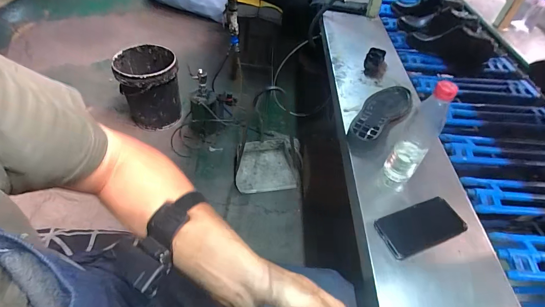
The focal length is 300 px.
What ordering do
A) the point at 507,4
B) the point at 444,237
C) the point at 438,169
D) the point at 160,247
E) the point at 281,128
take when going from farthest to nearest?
the point at 281,128 → the point at 507,4 → the point at 438,169 → the point at 444,237 → the point at 160,247

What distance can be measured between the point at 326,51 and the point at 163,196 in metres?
1.034

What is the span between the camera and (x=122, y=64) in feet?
5.926

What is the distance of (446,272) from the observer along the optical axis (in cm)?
51.1

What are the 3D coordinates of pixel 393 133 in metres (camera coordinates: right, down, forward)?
(0.294, -0.049, 0.726)

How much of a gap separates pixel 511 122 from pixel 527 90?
218mm

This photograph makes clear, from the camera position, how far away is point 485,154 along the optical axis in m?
0.788

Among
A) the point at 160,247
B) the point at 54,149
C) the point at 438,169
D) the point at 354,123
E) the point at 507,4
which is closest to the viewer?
the point at 54,149

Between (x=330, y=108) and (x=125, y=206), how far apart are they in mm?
1286

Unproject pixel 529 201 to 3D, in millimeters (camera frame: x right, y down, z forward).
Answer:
(595, 112, 691)

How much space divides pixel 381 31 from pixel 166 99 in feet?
4.087

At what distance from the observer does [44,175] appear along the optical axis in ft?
0.846

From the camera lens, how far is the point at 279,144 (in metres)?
1.811

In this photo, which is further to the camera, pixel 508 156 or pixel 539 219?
pixel 508 156

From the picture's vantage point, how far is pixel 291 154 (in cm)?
176.4

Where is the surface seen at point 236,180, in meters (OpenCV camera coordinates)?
(-0.190, 0.143, 1.587)

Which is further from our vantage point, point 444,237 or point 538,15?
point 538,15

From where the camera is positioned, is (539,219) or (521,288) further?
(521,288)

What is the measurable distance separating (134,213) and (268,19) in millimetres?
1868

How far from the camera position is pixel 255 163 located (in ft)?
5.757

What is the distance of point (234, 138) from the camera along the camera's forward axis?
1.809 metres

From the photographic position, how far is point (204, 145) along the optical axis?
181.5 cm

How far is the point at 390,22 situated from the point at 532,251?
1.035 meters
